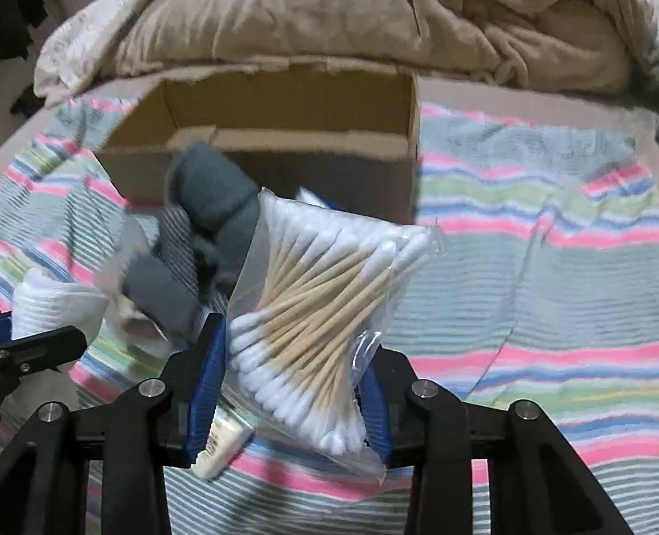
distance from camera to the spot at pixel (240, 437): 19 cm
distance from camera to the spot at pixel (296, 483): 17 cm
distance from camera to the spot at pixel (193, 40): 47 cm
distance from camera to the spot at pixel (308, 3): 40 cm
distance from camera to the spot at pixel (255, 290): 12 cm
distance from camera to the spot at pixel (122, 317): 19 cm
